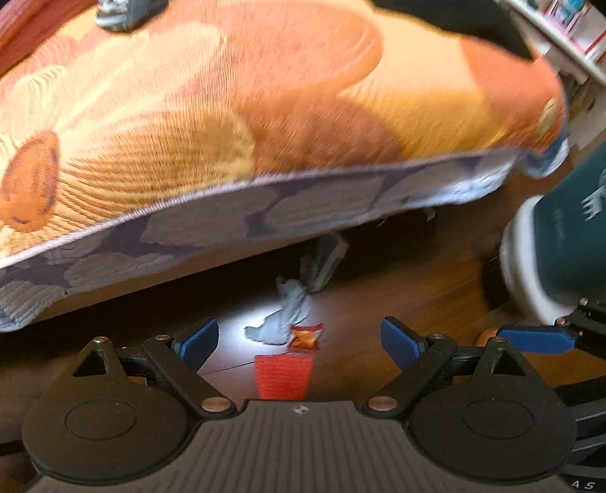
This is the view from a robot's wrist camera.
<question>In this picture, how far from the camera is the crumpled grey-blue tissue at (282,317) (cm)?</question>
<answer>50.1</answer>
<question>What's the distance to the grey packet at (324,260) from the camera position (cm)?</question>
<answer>51.4</answer>
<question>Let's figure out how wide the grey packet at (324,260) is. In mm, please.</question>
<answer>59</answer>
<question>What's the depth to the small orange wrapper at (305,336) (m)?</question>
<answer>0.494</answer>
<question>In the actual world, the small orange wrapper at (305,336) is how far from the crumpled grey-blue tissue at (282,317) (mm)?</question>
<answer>53</answer>
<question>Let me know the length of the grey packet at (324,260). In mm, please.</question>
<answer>118</answer>
